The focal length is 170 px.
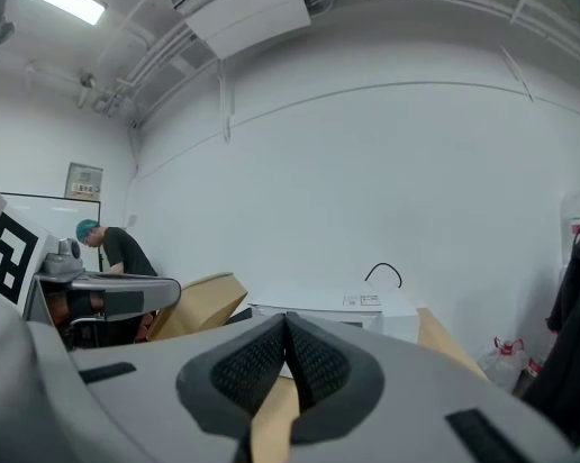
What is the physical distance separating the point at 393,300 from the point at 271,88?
1471 millimetres

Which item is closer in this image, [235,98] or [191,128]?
[235,98]

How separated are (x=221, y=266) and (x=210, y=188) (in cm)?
59.8

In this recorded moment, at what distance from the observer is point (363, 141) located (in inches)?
33.52

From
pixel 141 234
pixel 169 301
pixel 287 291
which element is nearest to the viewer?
pixel 169 301

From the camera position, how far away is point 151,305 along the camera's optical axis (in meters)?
0.132

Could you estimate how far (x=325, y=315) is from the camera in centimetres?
37.5

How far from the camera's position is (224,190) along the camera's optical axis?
1.157m

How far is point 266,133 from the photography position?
104.6 cm

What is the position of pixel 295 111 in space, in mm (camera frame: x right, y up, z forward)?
(34, 793, 981)

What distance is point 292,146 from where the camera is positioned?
988 mm

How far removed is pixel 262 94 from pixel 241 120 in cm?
25.9

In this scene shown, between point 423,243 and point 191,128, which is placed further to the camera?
point 191,128

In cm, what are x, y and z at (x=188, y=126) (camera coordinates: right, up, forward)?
(-97.5, 100.3, 132.1)

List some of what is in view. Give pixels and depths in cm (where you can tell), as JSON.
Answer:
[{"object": "container", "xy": [200, 305]}, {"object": "microwave", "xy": [334, 309], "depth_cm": 37.6}]

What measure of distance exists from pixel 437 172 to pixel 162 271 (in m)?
2.296

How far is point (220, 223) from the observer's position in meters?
1.167

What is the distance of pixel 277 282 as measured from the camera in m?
1.030
